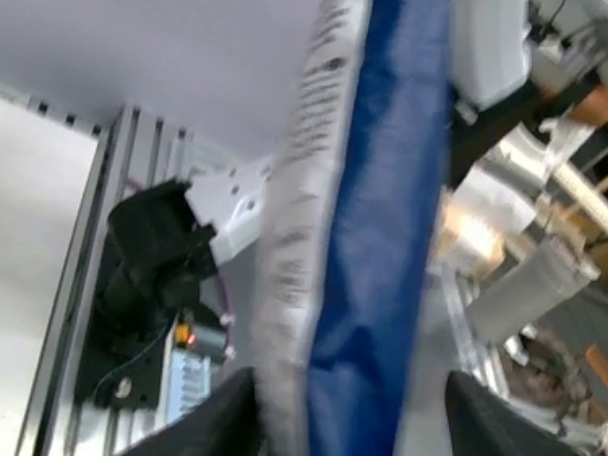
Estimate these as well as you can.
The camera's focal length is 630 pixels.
[request] How far apart are the fingertips and the bag located at <351, 208>? No need to be exact. Reply in plain English.
[reply] Distance from the fingertips to the bag located at <351, 208>: 2 in.
